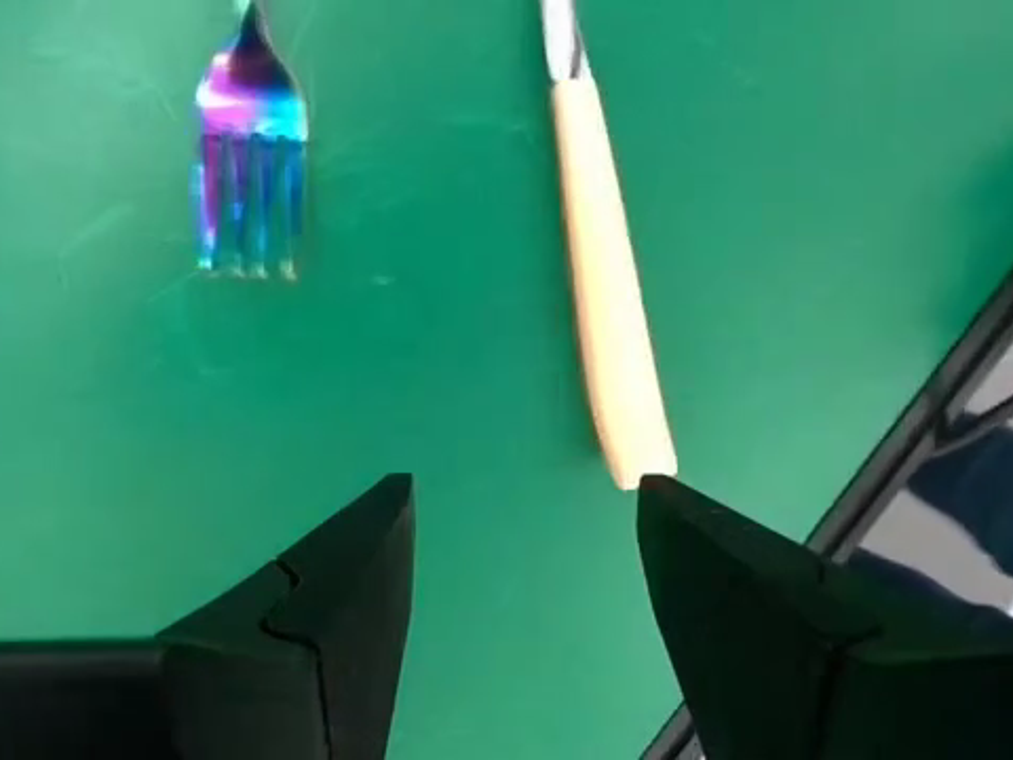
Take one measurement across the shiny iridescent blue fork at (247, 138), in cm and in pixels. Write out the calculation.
Actual size ~ 2.3 cm
Endpoints: (201, 136), (304, 141)
Apparent size = sqrt((304 - 201)**2 + (141 - 136)**2) = 103 px
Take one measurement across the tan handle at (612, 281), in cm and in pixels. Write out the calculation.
Actual size ~ 1.7 cm
Endpoints: (575, 289), (637, 276)
Apparent size = sqrt((637 - 575)**2 + (289 - 276)**2) = 63 px
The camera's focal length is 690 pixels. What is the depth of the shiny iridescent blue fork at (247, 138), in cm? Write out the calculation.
Distance = focal length * actual size / apparent size = 690 * 2.3 / 103 = 15.4 cm
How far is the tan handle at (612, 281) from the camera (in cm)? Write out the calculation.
Distance = focal length * actual size / apparent size = 690 * 1.7 / 63 = 18.6 cm
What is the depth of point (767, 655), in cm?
7.0
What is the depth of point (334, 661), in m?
0.064
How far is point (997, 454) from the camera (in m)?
0.239
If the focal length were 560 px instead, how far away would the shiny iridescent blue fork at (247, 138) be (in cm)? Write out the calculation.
Distance = focal length * actual size / apparent size = 560 * 2.3 / 103 = 12.5 cm
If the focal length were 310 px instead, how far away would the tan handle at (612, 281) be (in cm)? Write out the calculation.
Distance = focal length * actual size / apparent size = 310 * 1.7 / 63 = 8.4 cm
